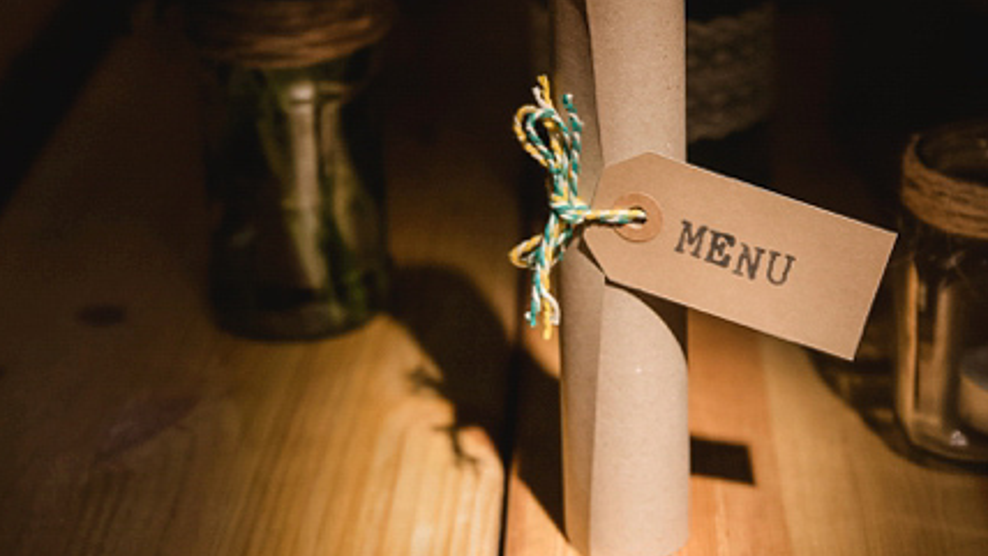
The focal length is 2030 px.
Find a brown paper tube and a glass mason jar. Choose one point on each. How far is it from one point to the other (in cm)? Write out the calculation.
Brown paper tube: pixel (617, 125), depth ≈ 52.3 cm
Glass mason jar: pixel (292, 167), depth ≈ 66.3 cm
Gap in the image plane ≈ 11.1 cm
Depth gap = 66.3 - 52.3 = 14.0 cm
Total distance = √(gap in the image plane² + depth gap²) = √(11.1² + 14.0²) = 17.9 cm
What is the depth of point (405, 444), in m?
0.62
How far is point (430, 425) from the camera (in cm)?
63.4
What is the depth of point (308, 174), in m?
0.67
